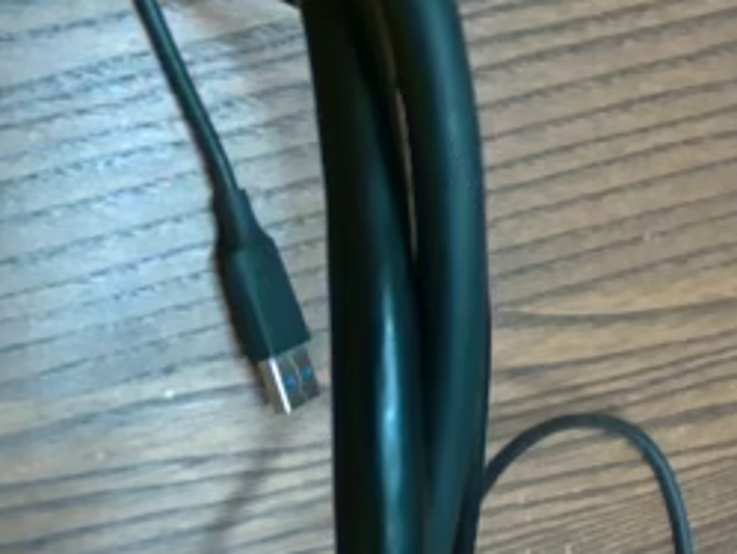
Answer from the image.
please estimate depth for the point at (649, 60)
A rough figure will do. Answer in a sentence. Relative to the camera, the point at (649, 60) sits at a depth of 262 millimetres.
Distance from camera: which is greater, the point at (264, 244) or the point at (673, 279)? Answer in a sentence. Of the two, the point at (264, 244) and the point at (673, 279), the farther is the point at (673, 279).
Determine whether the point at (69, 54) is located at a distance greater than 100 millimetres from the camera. Yes
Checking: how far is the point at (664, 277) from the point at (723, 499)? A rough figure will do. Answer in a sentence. Going straight from the point at (664, 277) to the point at (723, 499) covers 69 millimetres.
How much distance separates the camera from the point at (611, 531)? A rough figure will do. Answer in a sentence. From where the picture was taken, the point at (611, 531) is about 258 millimetres away.
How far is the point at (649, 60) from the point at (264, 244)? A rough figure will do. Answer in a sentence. distance from the point at (649, 60) to the point at (264, 244) is roughly 120 millimetres
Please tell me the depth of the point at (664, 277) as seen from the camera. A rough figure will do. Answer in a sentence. The depth at the point at (664, 277) is 265 millimetres.
